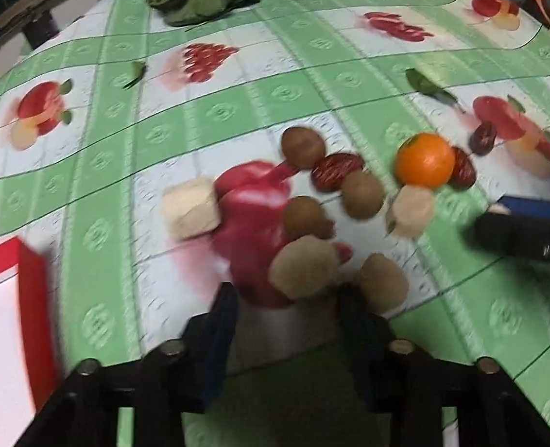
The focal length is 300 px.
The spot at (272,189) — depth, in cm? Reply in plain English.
The z-distance from the camera to the spot at (272,189) is 16.1 cm.

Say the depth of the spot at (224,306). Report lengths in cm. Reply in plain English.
From where the picture was taken, the spot at (224,306) is about 10.5 cm away.

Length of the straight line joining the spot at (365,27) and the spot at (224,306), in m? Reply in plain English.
Taking depth into account, the spot at (365,27) and the spot at (224,306) are 0.302 m apart.

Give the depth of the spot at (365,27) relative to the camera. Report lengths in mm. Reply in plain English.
The range from the camera to the spot at (365,27) is 257 mm.

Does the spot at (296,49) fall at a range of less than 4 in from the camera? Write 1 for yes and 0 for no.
0

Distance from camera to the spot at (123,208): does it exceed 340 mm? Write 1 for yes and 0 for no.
0

